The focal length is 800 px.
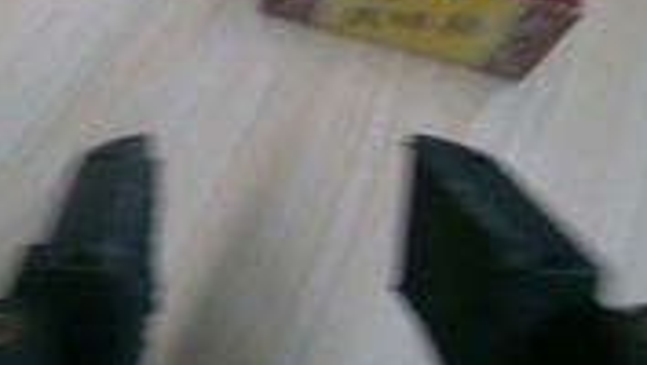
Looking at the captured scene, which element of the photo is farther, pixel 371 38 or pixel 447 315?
pixel 371 38

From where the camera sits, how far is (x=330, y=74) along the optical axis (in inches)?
6.56

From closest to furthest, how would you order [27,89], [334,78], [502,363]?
[502,363], [27,89], [334,78]

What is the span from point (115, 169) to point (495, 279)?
44 millimetres

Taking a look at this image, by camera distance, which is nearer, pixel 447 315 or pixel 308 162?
pixel 447 315

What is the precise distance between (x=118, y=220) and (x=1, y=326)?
18 millimetres

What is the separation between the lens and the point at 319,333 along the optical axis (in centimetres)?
14.2

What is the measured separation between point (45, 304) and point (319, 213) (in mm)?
84

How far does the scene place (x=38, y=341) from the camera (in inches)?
2.56

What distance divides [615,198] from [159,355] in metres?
0.100

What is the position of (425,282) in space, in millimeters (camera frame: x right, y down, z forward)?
(12, 12, 98)

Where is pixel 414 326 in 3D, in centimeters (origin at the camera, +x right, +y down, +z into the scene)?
(1.6, 2.6, 14.8)

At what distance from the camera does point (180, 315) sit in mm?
136

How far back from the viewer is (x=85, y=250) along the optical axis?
0.075 m

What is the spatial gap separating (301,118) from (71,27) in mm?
50

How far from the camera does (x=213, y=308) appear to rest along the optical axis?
13.8cm

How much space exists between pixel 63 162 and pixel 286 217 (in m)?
0.043

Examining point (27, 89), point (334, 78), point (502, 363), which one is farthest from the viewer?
point (334, 78)

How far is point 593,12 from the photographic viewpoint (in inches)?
7.70

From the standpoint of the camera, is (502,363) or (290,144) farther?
(290,144)

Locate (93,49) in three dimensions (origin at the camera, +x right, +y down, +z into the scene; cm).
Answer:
(-4.6, -2.7, 15.3)

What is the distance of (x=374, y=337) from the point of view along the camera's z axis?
144 millimetres

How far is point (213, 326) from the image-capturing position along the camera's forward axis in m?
0.137
